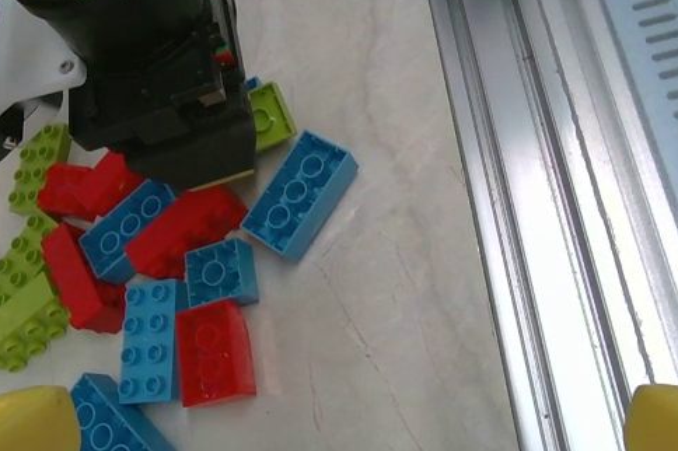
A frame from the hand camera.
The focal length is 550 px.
If a cover slid in from the right edge of the image, would the small red studded plastic brick seen at [212, 332] be hidden before or after the studded blue brick seen at [104, 241]?
A. before B. after
A.
If a detector's box for the studded blue brick seen at [104, 241] landed squarely on the small red studded plastic brick seen at [212, 332], is the box displaced to the left or right of where it belongs?
A. right B. left
A.
Scrolling through this picture from its lower end, which of the studded blue brick seen at [104, 241] or the small red studded plastic brick seen at [212, 332] do you come across first?
A. the studded blue brick B. the small red studded plastic brick
B.
